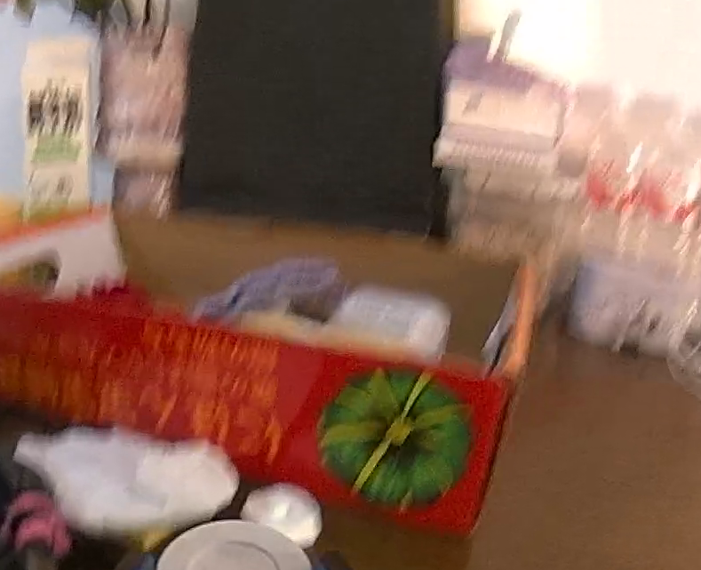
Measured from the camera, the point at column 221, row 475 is 0.231 m away.
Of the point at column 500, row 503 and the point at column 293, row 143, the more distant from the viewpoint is the point at column 293, row 143.
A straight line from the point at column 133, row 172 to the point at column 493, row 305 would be 0.431 m long.
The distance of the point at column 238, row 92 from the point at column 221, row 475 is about 0.488 m.
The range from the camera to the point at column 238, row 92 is 0.637 m.
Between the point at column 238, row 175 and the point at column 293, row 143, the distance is 0.069 m.
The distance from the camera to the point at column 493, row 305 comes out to 0.451 m.
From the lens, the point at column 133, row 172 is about 0.690 m away.
